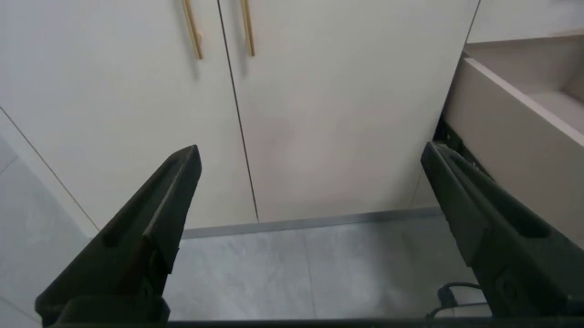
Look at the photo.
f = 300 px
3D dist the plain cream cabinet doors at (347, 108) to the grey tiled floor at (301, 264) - 43.5 cm
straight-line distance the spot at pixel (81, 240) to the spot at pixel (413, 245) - 84.7 cm
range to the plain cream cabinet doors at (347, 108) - 56.5 cm
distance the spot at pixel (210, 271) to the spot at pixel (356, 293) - 37.6 cm
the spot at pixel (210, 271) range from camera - 77.9 cm
